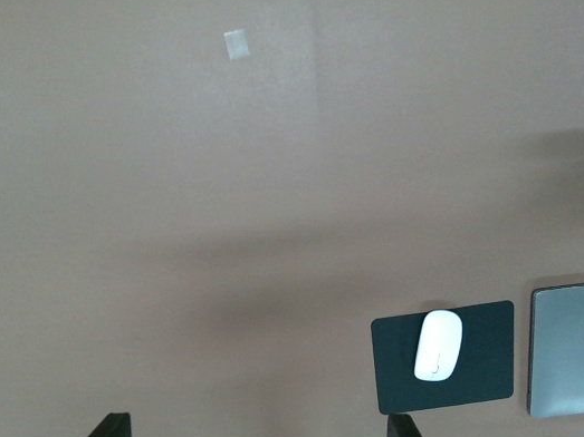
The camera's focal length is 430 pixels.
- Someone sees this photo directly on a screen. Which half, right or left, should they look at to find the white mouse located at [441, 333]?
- right
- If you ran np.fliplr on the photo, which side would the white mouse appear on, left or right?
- left
